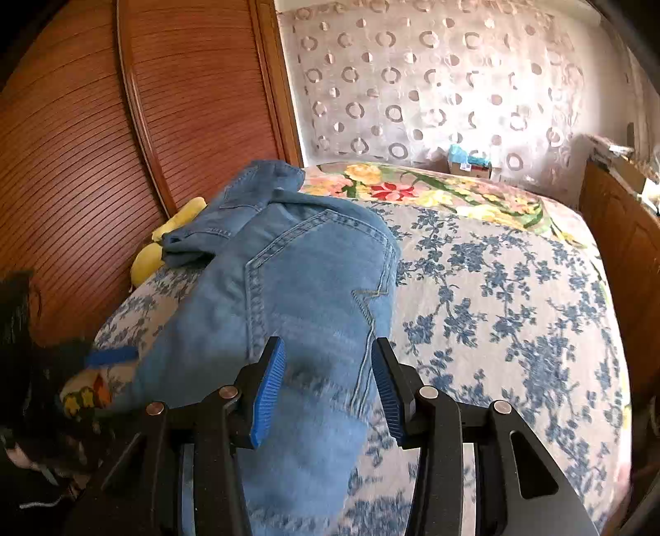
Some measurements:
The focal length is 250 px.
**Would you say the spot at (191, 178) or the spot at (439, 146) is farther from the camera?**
spot at (439, 146)

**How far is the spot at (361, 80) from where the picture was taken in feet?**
5.0

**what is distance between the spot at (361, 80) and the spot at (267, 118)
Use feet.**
3.5

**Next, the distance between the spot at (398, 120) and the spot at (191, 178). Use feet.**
5.3

